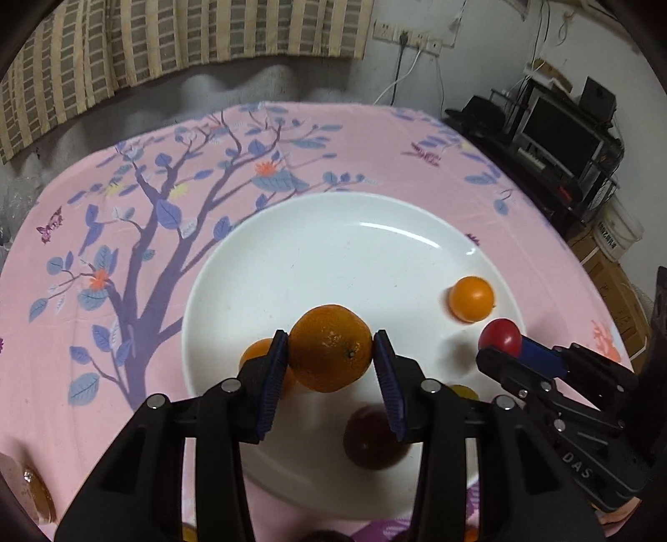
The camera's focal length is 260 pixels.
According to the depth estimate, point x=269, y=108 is 39 centimetres from the camera.
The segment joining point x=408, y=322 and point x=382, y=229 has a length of 9 centimetres.
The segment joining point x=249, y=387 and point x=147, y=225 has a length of 24 centimetres.
